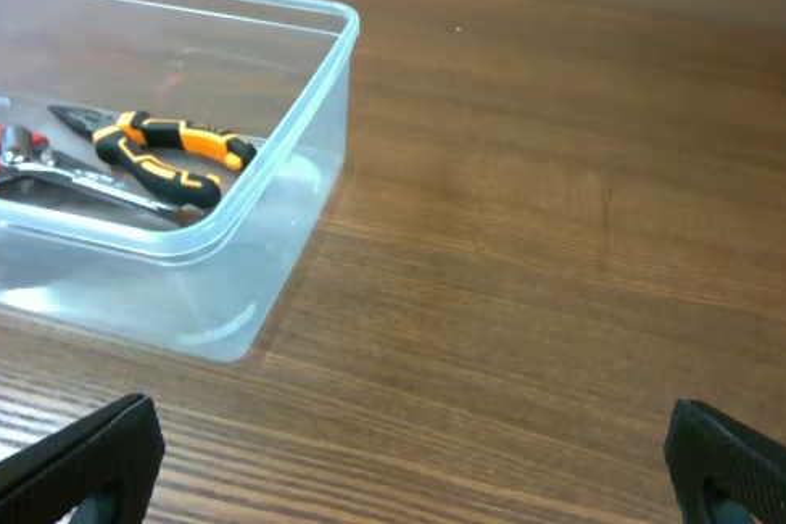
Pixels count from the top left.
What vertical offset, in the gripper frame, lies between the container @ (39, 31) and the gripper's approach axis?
Up: 5.0 centimetres
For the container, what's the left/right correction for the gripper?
Left: 24.5 centimetres
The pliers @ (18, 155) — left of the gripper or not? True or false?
True
